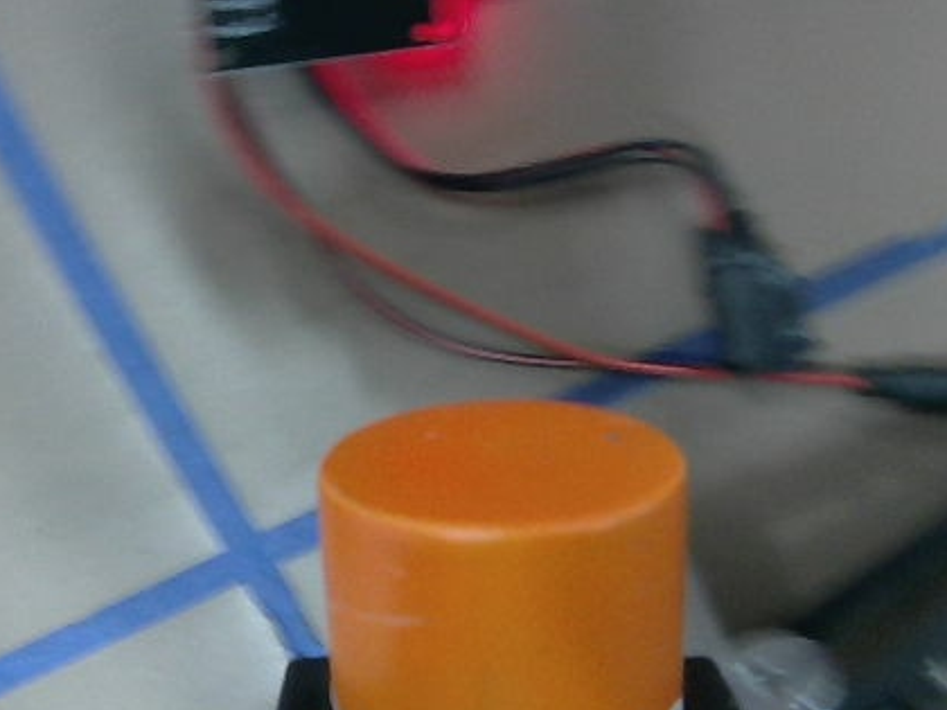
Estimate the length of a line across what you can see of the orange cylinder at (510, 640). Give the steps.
True size ≈ 4.2 cm
Endpoints: (330, 640), (684, 640)
Apparent size = 684 - 330 = 354 px
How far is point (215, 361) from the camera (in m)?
0.254
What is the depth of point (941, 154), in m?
0.254
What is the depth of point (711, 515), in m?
0.275
